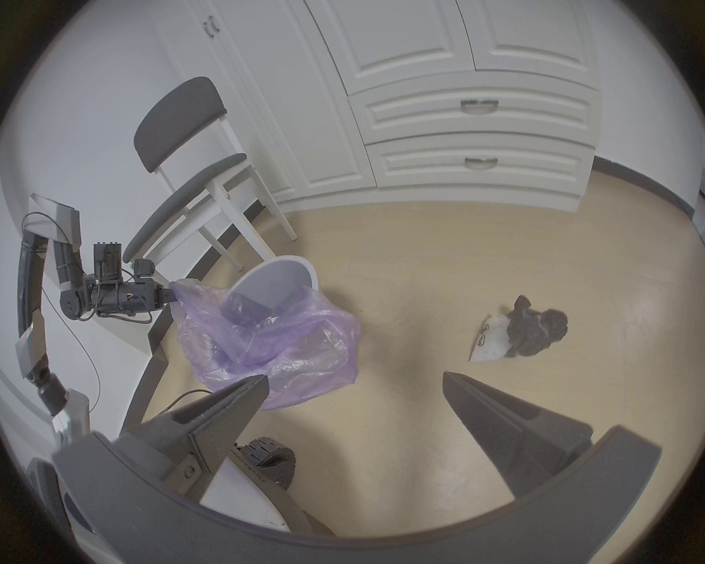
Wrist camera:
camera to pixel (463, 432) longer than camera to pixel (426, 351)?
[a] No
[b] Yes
a
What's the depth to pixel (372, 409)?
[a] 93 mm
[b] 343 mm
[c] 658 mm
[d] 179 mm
b
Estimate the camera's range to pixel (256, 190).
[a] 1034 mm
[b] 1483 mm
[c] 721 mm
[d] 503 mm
a
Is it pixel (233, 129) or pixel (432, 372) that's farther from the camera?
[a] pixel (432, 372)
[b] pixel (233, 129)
b
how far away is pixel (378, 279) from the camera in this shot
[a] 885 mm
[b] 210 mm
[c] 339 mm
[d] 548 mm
d
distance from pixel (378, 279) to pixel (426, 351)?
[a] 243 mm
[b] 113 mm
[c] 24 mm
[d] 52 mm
a
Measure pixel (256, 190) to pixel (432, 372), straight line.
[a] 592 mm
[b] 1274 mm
b
